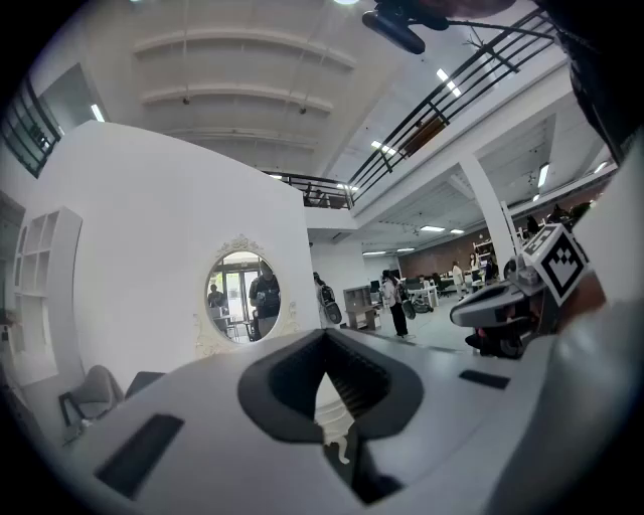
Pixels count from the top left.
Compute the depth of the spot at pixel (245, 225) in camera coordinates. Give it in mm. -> Seen from the camera, the spot at pixel (245, 225) lies at a depth of 932 mm.
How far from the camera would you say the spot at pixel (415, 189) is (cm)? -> The spot at pixel (415, 189) lies at roughly 203 cm from the camera.
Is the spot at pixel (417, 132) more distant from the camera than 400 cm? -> No
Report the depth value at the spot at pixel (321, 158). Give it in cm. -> The estimated depth of the spot at pixel (321, 158) from the camera is 447 cm.
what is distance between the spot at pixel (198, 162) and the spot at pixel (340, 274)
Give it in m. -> Going straight from the spot at pixel (198, 162) to the spot at pixel (340, 274) covers 3.90 m.
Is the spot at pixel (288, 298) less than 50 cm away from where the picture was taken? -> No
